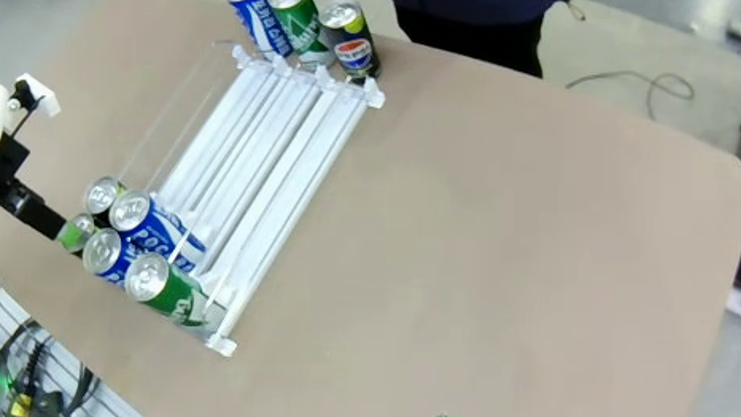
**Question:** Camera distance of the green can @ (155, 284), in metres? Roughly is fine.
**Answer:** 0.56

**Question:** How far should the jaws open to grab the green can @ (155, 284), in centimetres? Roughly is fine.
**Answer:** 5

